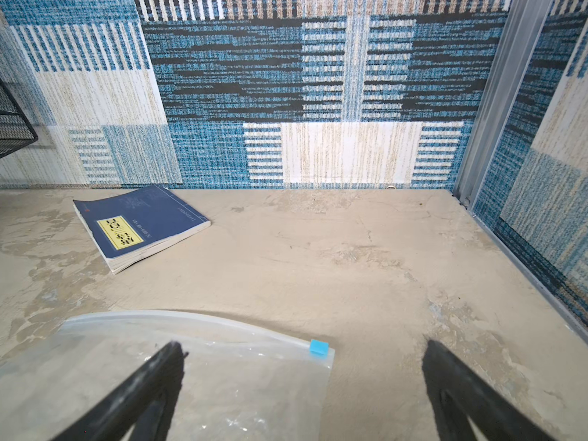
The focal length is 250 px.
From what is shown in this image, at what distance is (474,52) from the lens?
37.1cm

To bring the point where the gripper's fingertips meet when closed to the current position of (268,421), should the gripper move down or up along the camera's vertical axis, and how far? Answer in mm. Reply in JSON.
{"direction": "down", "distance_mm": 87}

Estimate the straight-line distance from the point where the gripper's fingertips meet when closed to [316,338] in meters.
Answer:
0.15

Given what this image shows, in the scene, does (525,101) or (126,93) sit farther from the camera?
(126,93)

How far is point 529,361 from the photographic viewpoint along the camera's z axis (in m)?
0.20

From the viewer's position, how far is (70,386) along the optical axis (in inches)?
8.22

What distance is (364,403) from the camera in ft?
0.61

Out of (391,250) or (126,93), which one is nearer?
(391,250)

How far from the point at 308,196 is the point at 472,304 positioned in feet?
0.91

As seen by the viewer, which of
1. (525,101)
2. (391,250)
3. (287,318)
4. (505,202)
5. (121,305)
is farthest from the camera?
(505,202)

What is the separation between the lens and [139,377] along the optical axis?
3.02 inches

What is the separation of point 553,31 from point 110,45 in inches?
25.37

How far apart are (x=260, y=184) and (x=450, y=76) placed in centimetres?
37.9

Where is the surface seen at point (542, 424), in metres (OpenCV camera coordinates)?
(0.178, 0.136, 0.171)

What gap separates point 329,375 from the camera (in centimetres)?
20.5

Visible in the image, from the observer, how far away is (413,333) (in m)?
0.23

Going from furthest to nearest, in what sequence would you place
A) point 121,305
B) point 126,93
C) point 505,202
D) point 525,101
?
point 126,93 → point 505,202 → point 525,101 → point 121,305

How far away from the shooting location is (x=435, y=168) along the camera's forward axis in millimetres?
468

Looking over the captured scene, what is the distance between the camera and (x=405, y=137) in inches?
17.55

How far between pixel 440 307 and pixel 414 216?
0.16m

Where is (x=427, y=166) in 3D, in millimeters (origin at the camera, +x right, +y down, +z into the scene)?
(259, -98, 467)

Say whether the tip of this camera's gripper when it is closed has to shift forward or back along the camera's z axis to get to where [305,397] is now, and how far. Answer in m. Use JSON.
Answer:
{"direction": "forward", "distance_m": 0.097}

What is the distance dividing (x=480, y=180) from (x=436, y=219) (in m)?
0.15

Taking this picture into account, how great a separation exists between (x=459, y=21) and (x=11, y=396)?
63.8 cm

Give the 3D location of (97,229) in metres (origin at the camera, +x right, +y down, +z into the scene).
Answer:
(-0.265, 0.011, 0.347)

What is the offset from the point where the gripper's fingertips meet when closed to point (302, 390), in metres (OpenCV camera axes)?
(0.004, 0.076, 0.102)

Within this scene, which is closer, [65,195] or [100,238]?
[100,238]
